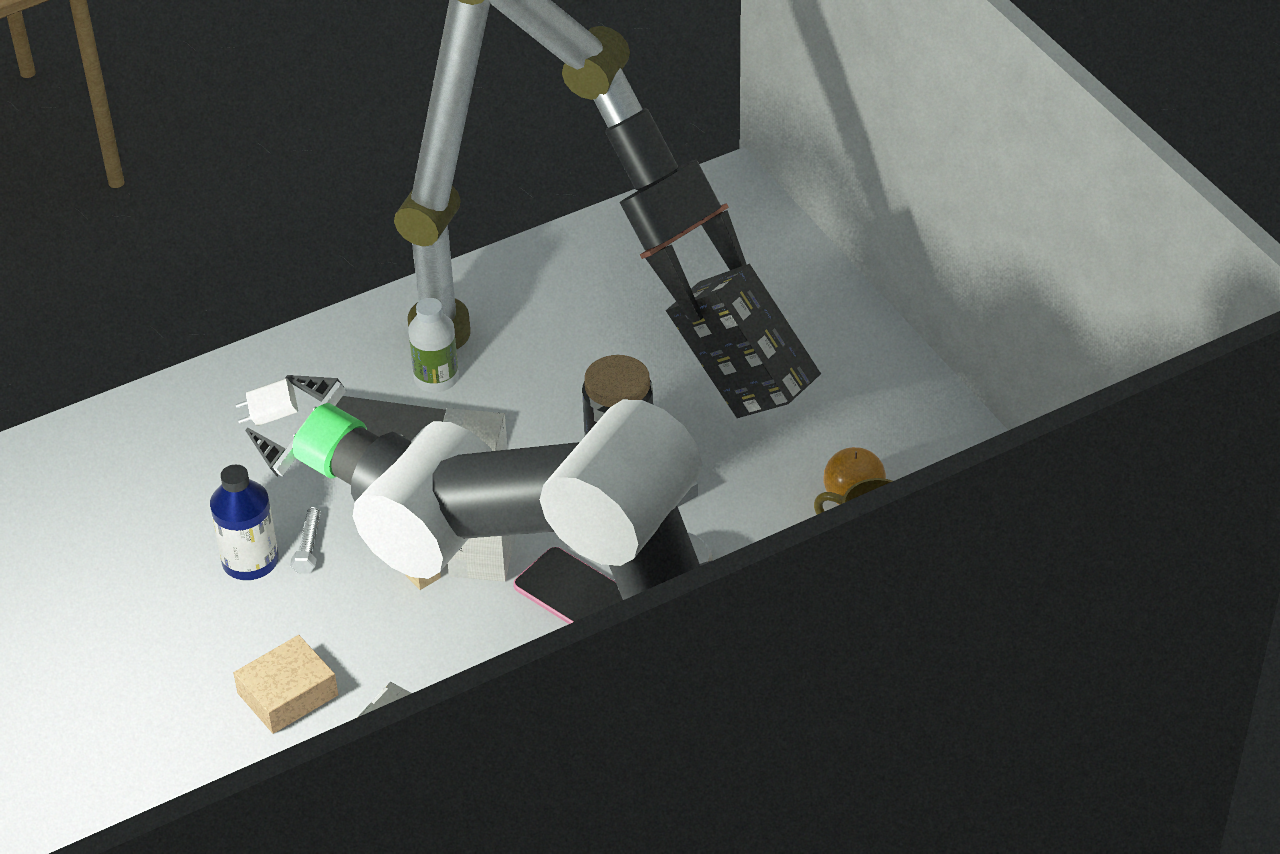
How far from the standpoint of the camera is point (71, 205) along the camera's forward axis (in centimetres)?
470.0

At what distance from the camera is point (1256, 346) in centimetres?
243.5

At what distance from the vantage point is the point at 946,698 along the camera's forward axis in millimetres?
2554

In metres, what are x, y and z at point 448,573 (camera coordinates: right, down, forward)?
(-0.214, 0.164, 2.984)

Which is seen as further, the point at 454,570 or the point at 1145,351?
the point at 454,570

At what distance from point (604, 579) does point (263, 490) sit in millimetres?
389

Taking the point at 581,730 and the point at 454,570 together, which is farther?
the point at 454,570

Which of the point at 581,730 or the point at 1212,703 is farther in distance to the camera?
the point at 1212,703

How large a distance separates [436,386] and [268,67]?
6.368 ft

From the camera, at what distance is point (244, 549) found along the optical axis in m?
2.946

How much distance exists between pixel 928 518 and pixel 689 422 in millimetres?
827

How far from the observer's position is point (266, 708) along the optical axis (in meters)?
2.808

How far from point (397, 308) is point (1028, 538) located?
3.594ft

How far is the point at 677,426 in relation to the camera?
2.492m

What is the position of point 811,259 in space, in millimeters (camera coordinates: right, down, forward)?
(214, -209, 3336)

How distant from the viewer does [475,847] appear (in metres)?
2.312

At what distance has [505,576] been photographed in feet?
9.749
